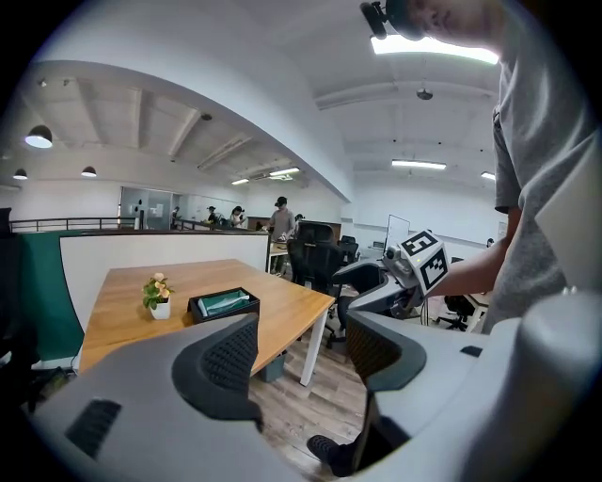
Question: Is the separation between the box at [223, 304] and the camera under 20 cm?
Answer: No.

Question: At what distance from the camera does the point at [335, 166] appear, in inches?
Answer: Estimated at 116.5 in.

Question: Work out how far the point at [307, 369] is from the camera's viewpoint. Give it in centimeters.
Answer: It's 76.9 cm away.

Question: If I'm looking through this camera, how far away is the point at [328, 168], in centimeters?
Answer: About 272.2 cm.

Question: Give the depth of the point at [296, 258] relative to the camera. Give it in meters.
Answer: The camera is 1.326 m from the point at [296, 258].

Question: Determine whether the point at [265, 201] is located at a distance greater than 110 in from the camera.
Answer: Yes.

